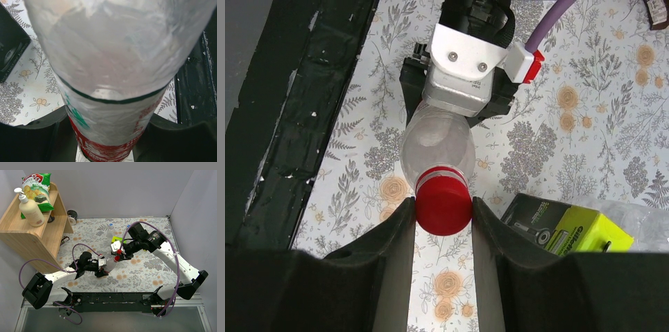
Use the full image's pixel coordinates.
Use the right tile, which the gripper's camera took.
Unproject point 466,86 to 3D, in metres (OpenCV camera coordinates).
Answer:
(0.012, -0.052, 0.171)

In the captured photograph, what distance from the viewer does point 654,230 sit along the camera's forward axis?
1.662 feet

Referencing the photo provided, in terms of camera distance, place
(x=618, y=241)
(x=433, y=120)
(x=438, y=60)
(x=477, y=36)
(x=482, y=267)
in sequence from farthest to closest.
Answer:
(x=618, y=241), (x=477, y=36), (x=433, y=120), (x=438, y=60), (x=482, y=267)

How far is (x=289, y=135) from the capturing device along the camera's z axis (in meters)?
0.377

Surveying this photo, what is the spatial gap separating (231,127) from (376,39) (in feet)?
0.757

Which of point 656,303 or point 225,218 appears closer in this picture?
point 656,303

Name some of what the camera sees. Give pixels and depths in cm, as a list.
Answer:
- red cap (442, 206): 13.7 cm

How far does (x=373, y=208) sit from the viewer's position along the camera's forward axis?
40.0 centimetres

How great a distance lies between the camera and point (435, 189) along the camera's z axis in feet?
0.449

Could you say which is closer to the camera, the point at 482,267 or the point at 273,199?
the point at 482,267

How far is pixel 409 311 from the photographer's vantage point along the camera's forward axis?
41.6 cm

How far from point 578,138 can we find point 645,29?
24.4 centimetres

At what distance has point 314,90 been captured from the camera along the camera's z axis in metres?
0.382

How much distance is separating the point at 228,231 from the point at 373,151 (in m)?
0.219

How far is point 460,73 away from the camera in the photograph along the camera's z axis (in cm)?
16.8

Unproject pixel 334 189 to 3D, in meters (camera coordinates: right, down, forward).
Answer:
(-0.161, 0.029, 0.388)

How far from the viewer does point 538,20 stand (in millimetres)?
448
